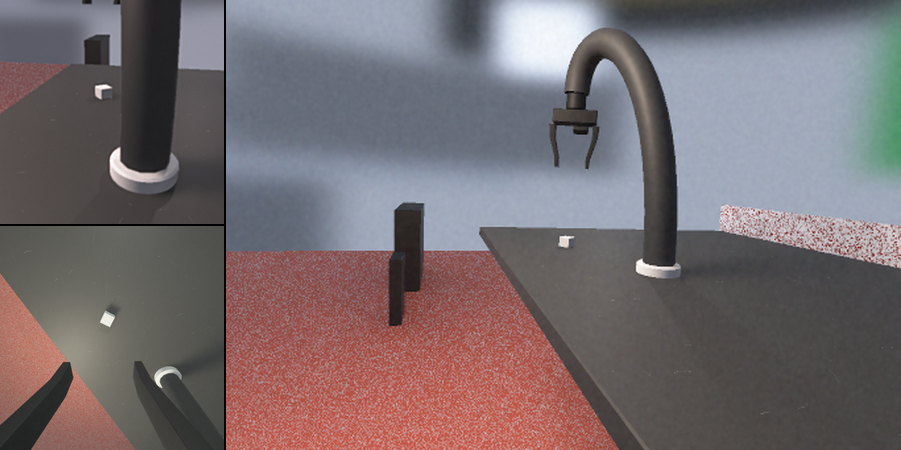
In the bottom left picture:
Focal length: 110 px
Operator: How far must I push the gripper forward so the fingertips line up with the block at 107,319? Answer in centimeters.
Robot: 18.4 cm
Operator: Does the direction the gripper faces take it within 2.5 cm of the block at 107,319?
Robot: yes
